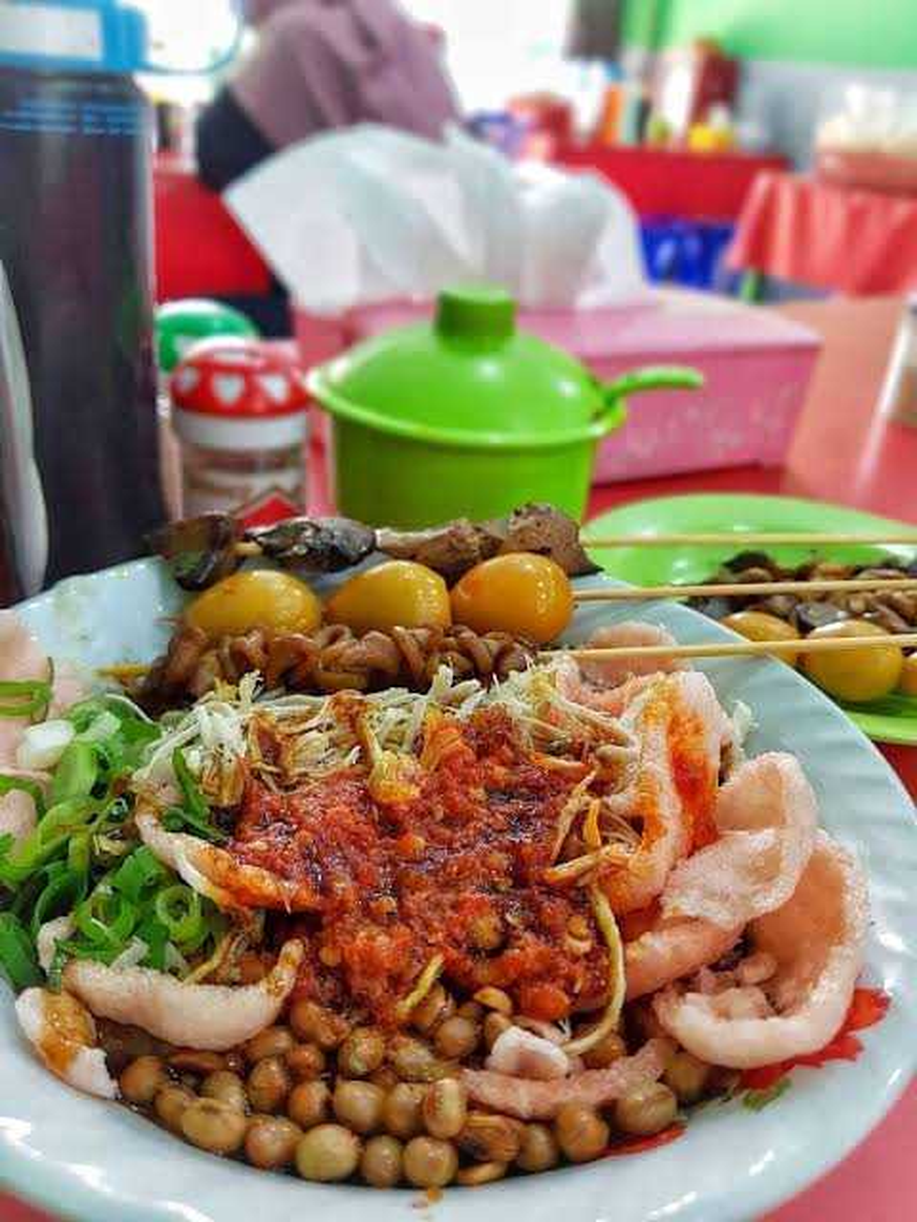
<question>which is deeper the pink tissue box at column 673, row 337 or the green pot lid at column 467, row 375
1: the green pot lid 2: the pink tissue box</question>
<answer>2</answer>
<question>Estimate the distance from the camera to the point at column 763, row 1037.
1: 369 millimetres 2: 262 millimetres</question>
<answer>1</answer>
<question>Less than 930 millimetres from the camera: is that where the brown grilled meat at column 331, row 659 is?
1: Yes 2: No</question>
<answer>1</answer>
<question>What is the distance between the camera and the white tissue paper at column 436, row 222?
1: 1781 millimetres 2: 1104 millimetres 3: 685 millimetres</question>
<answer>3</answer>
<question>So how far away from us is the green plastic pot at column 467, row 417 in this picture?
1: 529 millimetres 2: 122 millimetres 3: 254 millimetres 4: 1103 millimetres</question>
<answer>1</answer>
